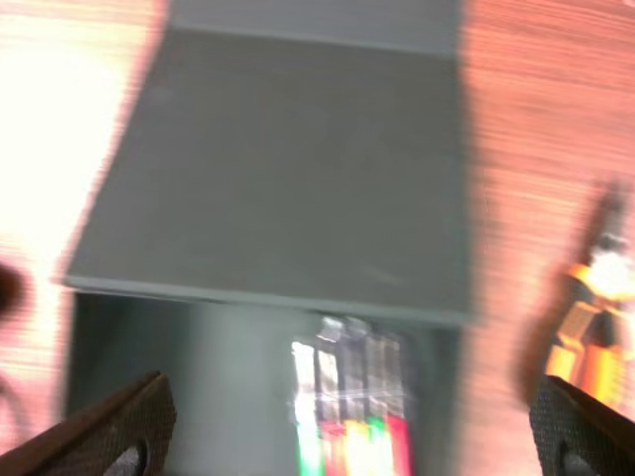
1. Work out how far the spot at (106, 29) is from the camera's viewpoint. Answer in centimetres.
I'd estimate 29.4 centimetres.
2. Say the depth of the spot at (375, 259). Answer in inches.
Close to 8.4 inches.
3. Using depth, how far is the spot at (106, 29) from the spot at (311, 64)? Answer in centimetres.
Close to 13.8 centimetres.
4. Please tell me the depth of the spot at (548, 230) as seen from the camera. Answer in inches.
Depth: 10.9 inches.
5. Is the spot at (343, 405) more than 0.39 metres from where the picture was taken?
No
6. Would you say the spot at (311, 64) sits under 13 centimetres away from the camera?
No
